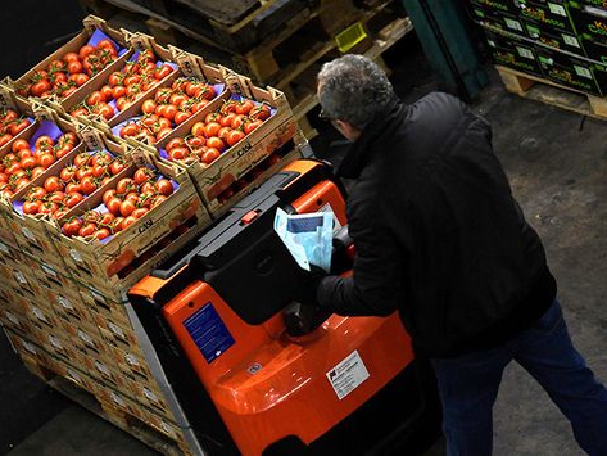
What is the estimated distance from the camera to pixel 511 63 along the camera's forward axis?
31.7 ft

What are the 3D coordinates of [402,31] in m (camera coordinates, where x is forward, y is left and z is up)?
(10.10, -0.64, 1.28)

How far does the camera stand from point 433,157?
18.9 ft

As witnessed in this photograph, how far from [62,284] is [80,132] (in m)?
0.80

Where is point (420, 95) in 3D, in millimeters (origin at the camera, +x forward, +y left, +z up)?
(10295, -775, 878)

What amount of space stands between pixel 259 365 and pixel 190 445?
0.83 m

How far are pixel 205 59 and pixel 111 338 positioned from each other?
110 inches

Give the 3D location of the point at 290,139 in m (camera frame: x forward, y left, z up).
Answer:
(7.55, 0.06, 0.43)

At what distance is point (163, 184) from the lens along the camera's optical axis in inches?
291

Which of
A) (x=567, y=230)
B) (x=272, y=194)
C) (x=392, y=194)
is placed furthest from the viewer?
(x=567, y=230)

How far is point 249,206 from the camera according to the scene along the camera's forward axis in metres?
7.11

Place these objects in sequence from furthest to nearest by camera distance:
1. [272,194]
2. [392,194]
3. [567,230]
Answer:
1. [567,230]
2. [272,194]
3. [392,194]

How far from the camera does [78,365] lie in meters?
8.54

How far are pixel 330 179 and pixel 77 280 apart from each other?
4.67 feet

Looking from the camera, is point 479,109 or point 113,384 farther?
point 479,109

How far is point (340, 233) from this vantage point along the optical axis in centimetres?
657

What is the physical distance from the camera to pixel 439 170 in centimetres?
576

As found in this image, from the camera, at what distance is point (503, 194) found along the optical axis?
19.3ft

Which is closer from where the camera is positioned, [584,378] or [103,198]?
[584,378]

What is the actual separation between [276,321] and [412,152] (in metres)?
1.56

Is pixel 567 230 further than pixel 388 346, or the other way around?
pixel 567 230

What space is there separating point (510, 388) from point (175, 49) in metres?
2.54

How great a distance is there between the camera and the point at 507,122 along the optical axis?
9.64m
